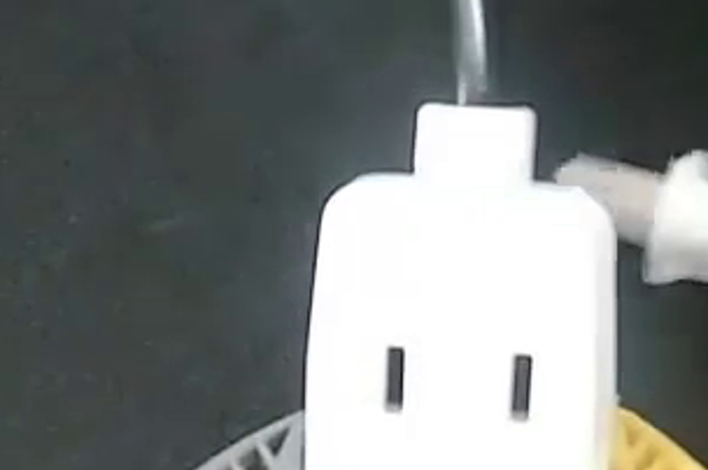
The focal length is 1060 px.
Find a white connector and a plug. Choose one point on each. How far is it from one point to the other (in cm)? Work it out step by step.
White connector: pixel (706, 226), depth ≈ 14.1 cm
Plug: pixel (464, 287), depth ≈ 11.1 cm
Difference in the image plane ≈ 3.5 cm
Depth difference = 14.1 − 11.1 = 3.0 cm
Total distance = √(difference in the image plane² + depth difference²) = √(3.5² + 3.0²) = 4.6 cm
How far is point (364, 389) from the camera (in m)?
0.11
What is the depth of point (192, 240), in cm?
18.9
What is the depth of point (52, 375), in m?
0.20
